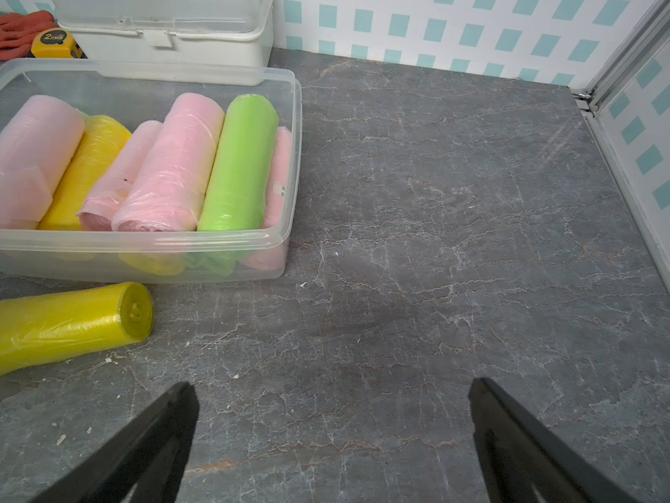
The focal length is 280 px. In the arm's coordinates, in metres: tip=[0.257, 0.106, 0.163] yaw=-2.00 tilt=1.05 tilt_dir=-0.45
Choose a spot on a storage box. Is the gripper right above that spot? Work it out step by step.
Storage box: at (131, 91)
Spot straight below the gripper: (324, 426)
Gap right in the image ≈ -0.226 m
Gap up in the image ≈ 0.297 m
Image right, in the arm's axes = (cos(yaw), sin(yaw)) = (cos(-2.00), sin(-2.00)) = (-0.416, -0.909)
Image up, in the arm's axes = (-sin(yaw), cos(yaw)) = (0.909, -0.416)
Move = gap right * image right + gap up * image up = -0.226 * (-0.416, -0.909) + 0.297 * (0.909, -0.416) = (0.364, 0.082) m
Goal = tip + move = (0.257, 0.106) + (0.364, 0.082) = (0.621, 0.188) m
Length of the move = sqrt(0.364^2 + 0.082^2) = 0.373 m
Lined up (within 0.02 m)? 0.373 >= 0.02, so no
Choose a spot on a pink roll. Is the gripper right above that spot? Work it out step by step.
Pink roll: at (162, 205)
Spot straight below the gripper: (324, 426)
Gap right in the image ≈ -0.125 m
Gap up in the image ≈ 0.127 m
Image right, in the arm's axes = (cos(yaw), sin(yaw)) = (cos(-2.00), sin(-2.00)) = (-0.416, -0.909)
Image up, in the arm's axes = (-sin(yaw), cos(yaw)) = (0.909, -0.416)
Move = gap right * image right + gap up * image up = -0.125 * (-0.416, -0.909) + 0.127 * (0.909, -0.416) = (0.167, 0.061) m
Goal = tip + move = (0.257, 0.106) + (0.167, 0.061) = (0.424, 0.167) m
Length of the move = sqrt(0.167^2 + 0.061^2) = 0.178 m
Lined up (within 0.02 m)? 0.178 >= 0.02, so no
